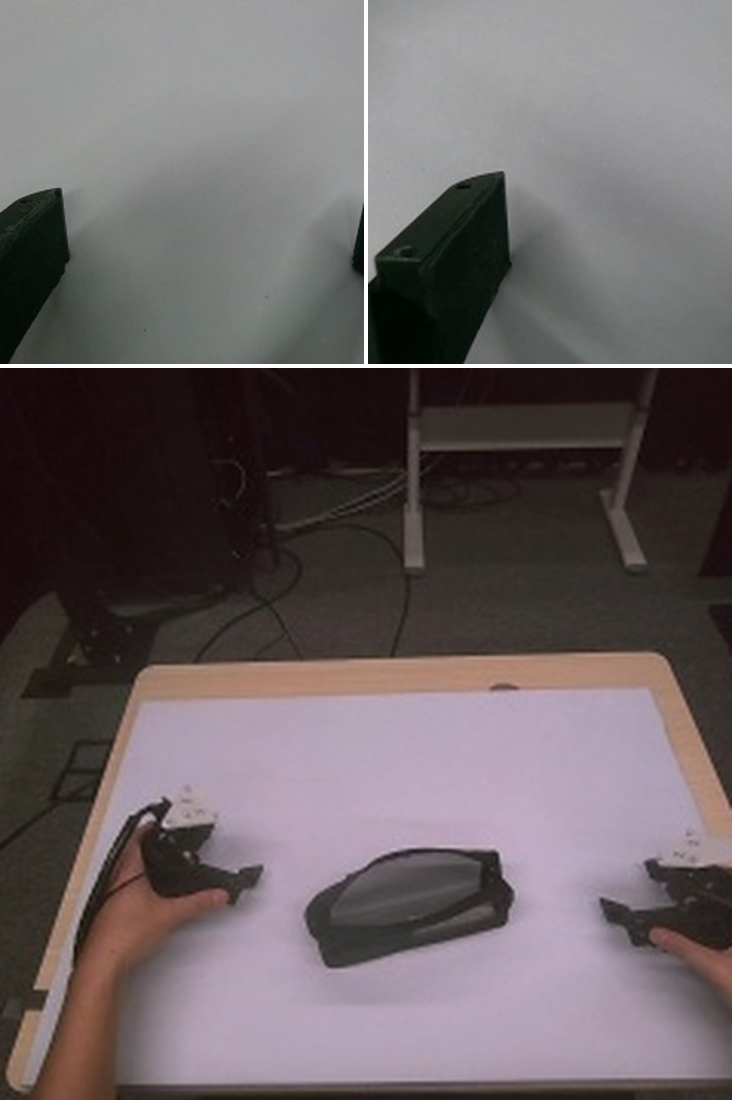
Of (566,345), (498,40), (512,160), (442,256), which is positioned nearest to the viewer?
(442,256)

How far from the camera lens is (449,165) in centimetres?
12.2

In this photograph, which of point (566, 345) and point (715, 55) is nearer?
point (566, 345)

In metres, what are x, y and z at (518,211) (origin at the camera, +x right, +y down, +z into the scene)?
(-0.008, 0.008, 0.113)

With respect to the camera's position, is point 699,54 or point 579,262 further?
point 699,54

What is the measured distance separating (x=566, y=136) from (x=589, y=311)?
4.8 cm

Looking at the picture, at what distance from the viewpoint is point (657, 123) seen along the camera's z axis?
0.390 feet

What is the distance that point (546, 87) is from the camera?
5.12 inches

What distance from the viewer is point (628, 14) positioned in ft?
0.460

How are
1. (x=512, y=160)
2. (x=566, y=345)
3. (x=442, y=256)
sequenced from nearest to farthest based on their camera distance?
(x=442, y=256) < (x=566, y=345) < (x=512, y=160)

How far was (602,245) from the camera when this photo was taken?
0.344 feet

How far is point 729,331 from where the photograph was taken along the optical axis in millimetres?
91

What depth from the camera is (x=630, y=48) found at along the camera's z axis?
0.437 ft

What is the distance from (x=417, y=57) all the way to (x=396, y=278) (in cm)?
9.8

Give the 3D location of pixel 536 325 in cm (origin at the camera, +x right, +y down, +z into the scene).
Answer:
(-0.3, 3.2, 9.9)

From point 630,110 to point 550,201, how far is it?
0.036 meters

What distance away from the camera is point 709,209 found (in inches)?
4.13

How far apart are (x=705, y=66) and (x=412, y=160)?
9.0cm

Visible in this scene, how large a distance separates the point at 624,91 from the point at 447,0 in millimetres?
74

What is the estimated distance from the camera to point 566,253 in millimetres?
106

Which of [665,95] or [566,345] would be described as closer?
[566,345]

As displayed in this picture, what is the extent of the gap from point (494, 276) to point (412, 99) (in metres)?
0.068

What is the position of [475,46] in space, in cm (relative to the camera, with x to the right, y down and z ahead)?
(-2.4, -4.4, 14.2)
